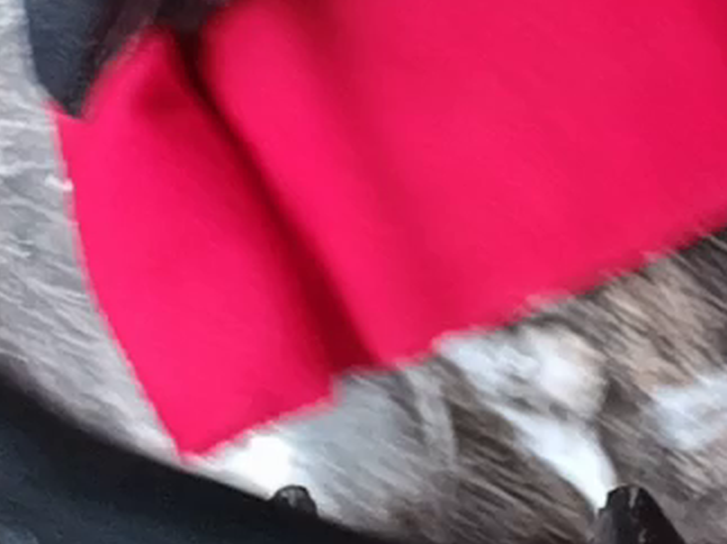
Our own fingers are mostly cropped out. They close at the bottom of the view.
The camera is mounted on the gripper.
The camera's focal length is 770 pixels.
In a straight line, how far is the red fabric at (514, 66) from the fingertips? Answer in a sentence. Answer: The gap from the gripper tips to the red fabric is around 0.065 metres.
